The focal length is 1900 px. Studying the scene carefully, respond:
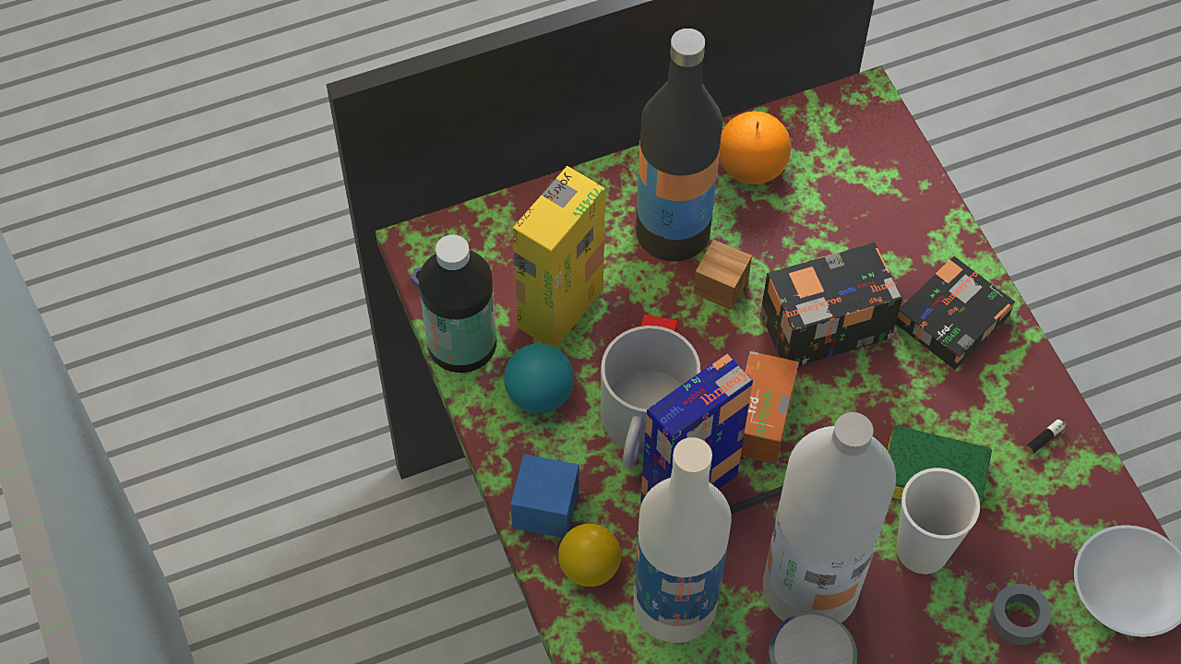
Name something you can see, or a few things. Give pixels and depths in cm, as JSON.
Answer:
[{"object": "cup", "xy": [937, 514], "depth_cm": 173.7}, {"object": "bottle", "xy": [829, 520], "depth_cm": 151.4}]

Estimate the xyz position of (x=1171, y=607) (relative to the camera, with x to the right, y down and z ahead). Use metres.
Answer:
(0.526, 0.249, 1.718)

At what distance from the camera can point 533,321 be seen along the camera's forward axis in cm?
183.8

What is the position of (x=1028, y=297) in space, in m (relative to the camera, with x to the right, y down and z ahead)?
(0.618, -0.049, 2.681)

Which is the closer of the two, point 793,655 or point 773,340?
point 793,655

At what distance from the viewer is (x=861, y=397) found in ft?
6.023

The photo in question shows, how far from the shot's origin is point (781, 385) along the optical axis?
178.7 centimetres

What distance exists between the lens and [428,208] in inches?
79.91

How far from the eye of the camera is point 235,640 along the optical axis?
7.922ft

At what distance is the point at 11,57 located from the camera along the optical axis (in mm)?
2886

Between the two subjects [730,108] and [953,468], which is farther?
[730,108]

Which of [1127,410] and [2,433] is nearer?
[2,433]

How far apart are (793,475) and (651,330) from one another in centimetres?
29.6

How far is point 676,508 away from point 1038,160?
1.468 metres

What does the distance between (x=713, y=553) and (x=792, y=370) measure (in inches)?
11.62

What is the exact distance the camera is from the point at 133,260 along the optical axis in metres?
2.703

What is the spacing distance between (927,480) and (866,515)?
19.9 centimetres

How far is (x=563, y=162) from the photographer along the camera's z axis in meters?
2.056
